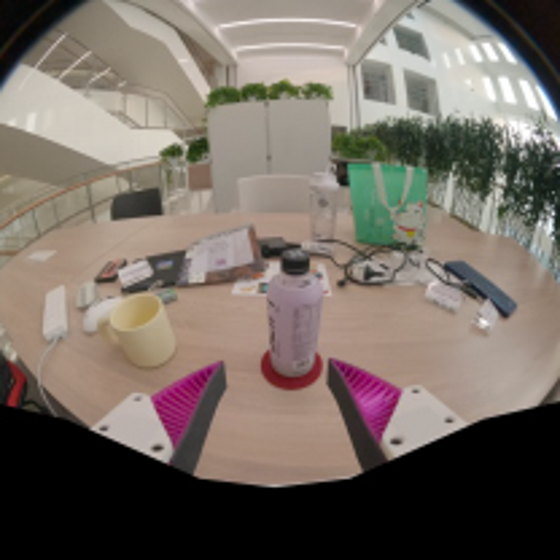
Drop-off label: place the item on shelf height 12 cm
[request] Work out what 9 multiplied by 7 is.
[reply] It is 63
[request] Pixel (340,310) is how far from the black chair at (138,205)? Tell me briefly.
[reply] About 159.3 cm apart.
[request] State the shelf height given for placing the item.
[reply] 12 cm
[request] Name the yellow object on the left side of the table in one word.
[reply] Mug
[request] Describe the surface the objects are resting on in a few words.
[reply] A light wooden table
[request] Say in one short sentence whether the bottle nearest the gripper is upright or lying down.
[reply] The bottle is standing upright.
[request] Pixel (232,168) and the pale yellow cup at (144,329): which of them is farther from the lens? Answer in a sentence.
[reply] Pixel (232,168) is further away.
